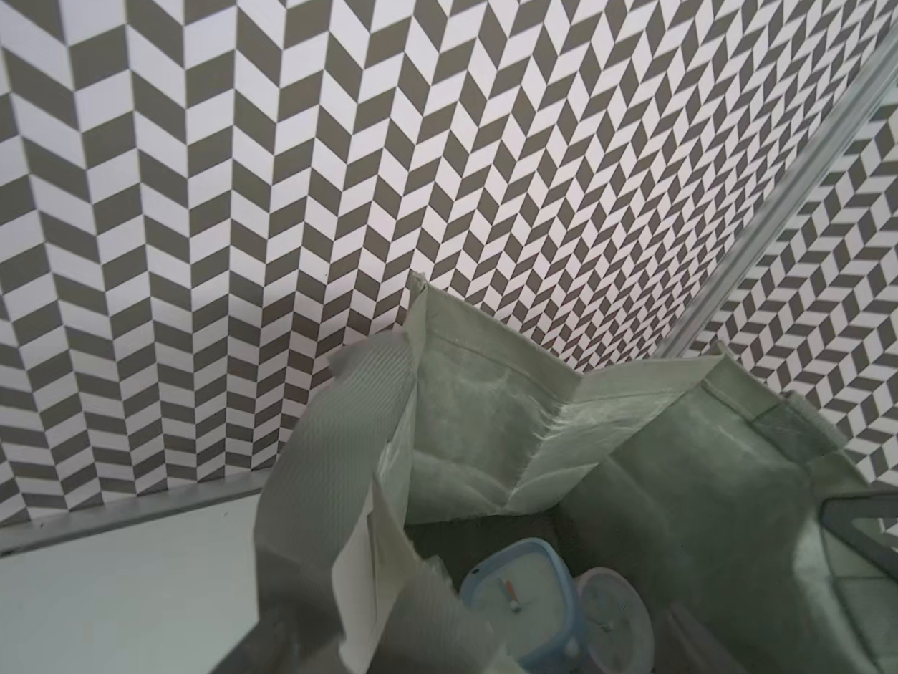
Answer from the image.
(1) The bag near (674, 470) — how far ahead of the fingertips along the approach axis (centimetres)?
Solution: 20.8 centimetres
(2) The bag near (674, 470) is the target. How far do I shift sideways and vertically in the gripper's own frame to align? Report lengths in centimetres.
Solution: right by 17.3 centimetres / down by 15.4 centimetres
